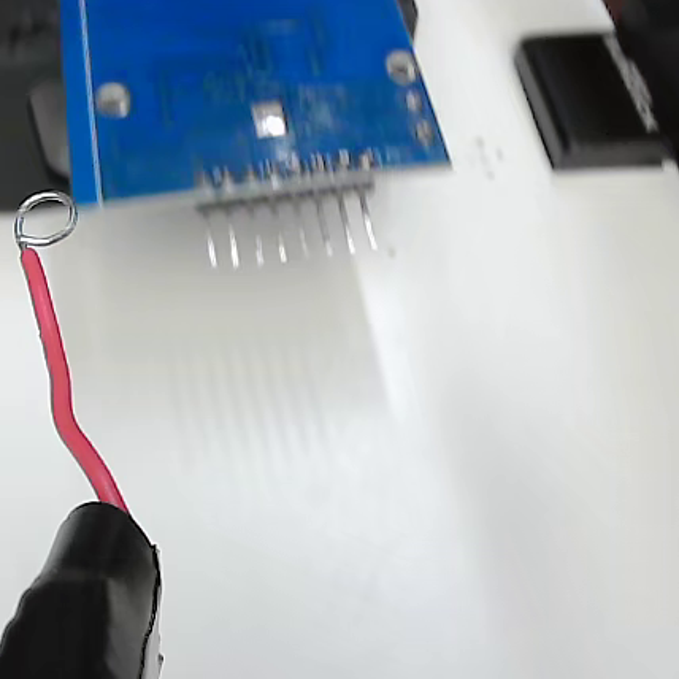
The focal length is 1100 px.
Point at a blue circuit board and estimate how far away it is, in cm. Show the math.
Pixel: (246, 35)
Edges: (66, 61), (406, 34)
Size in pixels = √((406 − 66)² + (61 − 34)²) = 341 px
Real size ≈ 8.8 cm
Distance from the camera = focal length × real size ÷ size in pixels = 1100 × 8.8 ÷ 341 = 28.4 cm
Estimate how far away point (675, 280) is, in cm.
32.2
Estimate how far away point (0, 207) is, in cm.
33.6
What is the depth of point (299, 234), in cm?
32.8
